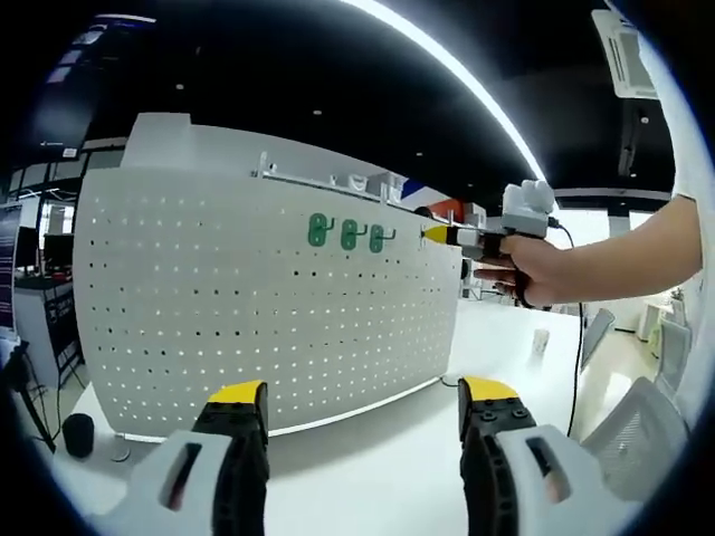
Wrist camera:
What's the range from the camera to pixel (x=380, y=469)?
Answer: 23.9 centimetres
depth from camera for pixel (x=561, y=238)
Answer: 380.9 centimetres
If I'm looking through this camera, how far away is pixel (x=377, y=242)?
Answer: 37.2 centimetres
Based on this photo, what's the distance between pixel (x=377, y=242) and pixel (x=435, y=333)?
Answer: 25.6 centimetres
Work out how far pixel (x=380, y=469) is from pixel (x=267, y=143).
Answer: 311.7 centimetres
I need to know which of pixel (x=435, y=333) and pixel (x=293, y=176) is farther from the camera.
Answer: Pixel (x=293, y=176)
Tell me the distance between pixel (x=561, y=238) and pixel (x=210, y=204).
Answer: 589.5 centimetres
